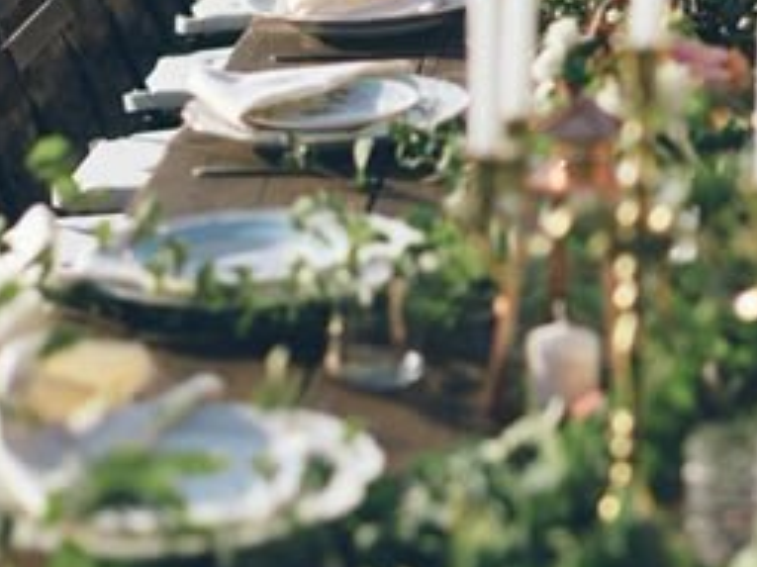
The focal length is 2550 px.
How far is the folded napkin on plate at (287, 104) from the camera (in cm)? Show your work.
Opposite edges: (183, 110), (419, 92)
Real span: about 38.6 cm
Span in the image = sqrt((419 - 183)^2 + (110 - 92)^2) = 237 px
Distance = focal length * real span / span in the image = 2550 * 38.6 / 237 = 415.3 cm
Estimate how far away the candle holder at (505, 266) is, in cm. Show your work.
Opposite edges: (488, 148), (496, 421)
Real span: about 31.9 cm
Span in the image = sqrt((496 - 488)^2 + (421 - 148)^2) = 273 px
Distance = focal length * real span / span in the image = 2550 * 31.9 / 273 = 298.0 cm
